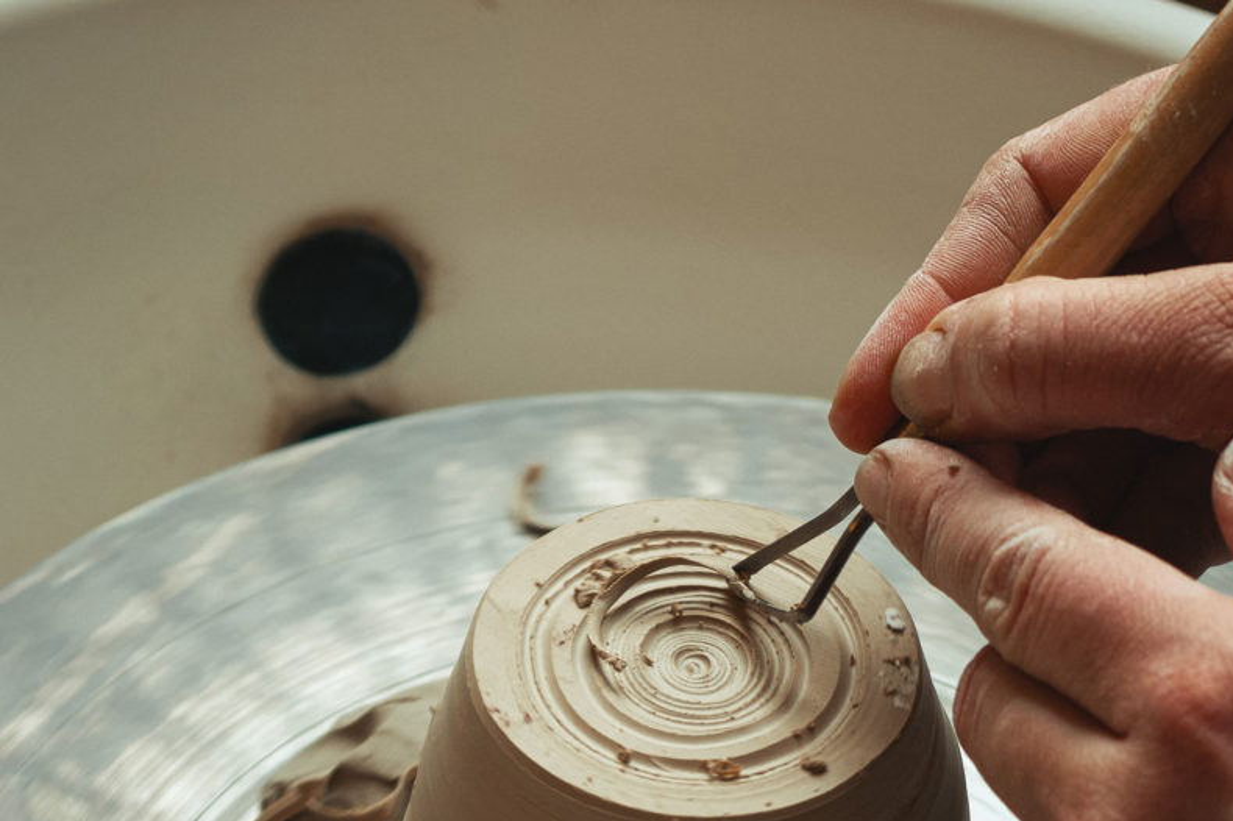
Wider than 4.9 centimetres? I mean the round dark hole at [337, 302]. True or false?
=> False.
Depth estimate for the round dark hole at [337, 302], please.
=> 17.5 inches.
